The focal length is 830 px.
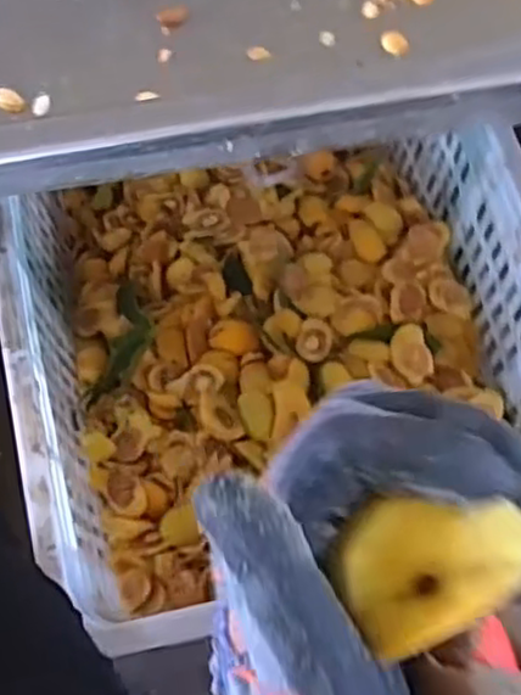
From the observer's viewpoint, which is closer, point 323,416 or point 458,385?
point 323,416

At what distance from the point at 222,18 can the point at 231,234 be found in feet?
0.99

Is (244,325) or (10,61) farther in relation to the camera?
(244,325)

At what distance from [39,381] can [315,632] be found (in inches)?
14.37

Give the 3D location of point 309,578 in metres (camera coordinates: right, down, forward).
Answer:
(0.012, 0.056, 0.204)

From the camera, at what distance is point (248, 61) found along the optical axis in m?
0.44

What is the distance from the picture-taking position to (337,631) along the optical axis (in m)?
0.21

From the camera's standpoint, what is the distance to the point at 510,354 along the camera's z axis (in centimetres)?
62.8

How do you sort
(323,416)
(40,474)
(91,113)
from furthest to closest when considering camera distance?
(40,474), (91,113), (323,416)

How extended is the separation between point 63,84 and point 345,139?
0.521 feet

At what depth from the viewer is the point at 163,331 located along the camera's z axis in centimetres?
69.2

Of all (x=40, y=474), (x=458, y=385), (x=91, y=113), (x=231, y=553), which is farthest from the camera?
(x=458, y=385)

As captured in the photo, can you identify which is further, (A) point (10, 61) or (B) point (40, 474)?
(B) point (40, 474)

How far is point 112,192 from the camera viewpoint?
2.588 feet

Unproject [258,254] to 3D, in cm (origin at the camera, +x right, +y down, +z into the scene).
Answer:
(-0.2, -8.0, 70.9)

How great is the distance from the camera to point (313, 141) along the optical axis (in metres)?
0.46

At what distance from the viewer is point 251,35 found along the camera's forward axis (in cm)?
45.0

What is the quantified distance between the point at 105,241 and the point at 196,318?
0.14 metres

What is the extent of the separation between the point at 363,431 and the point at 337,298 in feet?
1.53

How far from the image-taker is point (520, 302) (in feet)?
1.95

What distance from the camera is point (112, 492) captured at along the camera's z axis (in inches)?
24.70

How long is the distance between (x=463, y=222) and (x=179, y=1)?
0.31 meters

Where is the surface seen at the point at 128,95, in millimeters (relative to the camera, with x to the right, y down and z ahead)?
(-71, -136, 434)
